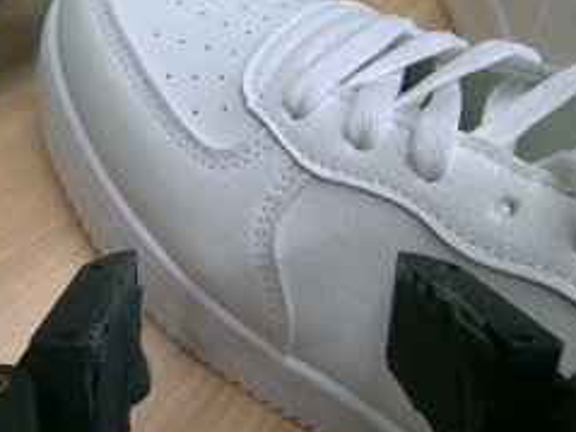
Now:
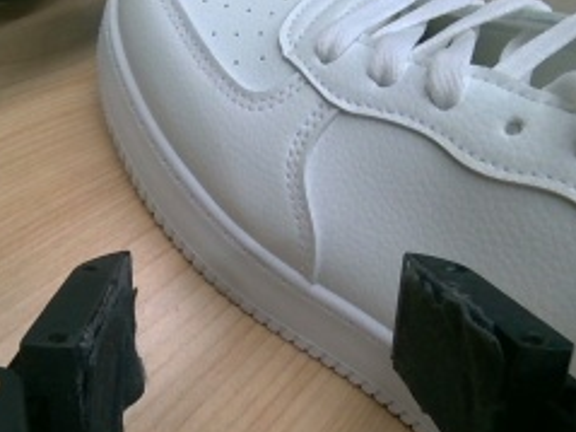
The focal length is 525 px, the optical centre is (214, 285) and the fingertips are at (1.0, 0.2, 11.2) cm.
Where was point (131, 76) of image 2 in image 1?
[76, 117]
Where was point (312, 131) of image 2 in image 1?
[282, 197]
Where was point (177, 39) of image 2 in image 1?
[126, 82]
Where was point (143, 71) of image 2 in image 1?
[89, 115]
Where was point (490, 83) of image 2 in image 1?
[479, 153]
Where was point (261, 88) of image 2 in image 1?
[224, 144]
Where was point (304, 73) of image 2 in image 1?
[272, 129]
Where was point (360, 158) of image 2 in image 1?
[336, 228]
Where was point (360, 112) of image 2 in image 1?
[336, 178]
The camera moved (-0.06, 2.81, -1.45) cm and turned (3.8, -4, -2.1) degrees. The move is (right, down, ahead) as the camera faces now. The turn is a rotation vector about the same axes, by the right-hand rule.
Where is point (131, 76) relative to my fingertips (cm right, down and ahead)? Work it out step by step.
In image 1: (76, 117)
Lens distortion: small
With the camera's turn undone = (76, 117) rotated by (-3.8, 4, 2.1) degrees = (122, 153)
Shift in y = 153 - 76 = 77 px
Pixels from centre = 153 - 285 = -132 px
Depth = (focal length · move down - pixels from centre · move ahead) / shift = (525 · 2.81 - (-132) · (-1.45)) / 77 = (1475.25 - 191.4) / 77 = 1283.85 / 77 = 16.7 cm
Right of the camera = (x - centre x) · depth / focal length = (131 - 214) · 16.7 / 525 = -2.6 cm
Down from the camera = (y - centre y) · depth / focal length = (76 - 285) · 16.7 / 525 = -6.6 cm
Offset = (right, down, depth) - fingertips = (-2.6, -6.6, 16.7) - (1.0, 0.2, 11.2) = (-3.6, -6.8, 5.5) cm
If I closed now, would that point be between the fingertips? no
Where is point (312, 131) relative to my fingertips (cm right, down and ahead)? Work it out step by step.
In image 1: (282, 197)
Lens distortion: small
With the camera's turn undone = (282, 197) rotated by (-3.8, 4, 2.1) degrees = (321, 235)
Shift in y = 235 - 131 = 104 px
Pixels from centre = 235 - 285 = -50 px
Depth = (focal length · move down - pixels from centre · move ahead) / shift = (525 · 2.81 - (-50) · (-1.45)) / 104 = (1475.25 - 72.5) / 104 = 1402.75 / 104 = 13.5 cm
Right of the camera = (x - centre x) · depth / focal length = (312 - 214) · 13.5 / 525 = 2.5 cm
Down from the camera = (y - centre y) · depth / focal length = (131 - 285) · 13.5 / 525 = -4.0 cm
Offset = (right, down, depth) - fingertips = (2.5, -4.0, 13.5) - (1.0, 0.2, 11.2) = (1.5, -4.2, 2.3) cm
If I closed now, would that point be between the fingertips? no
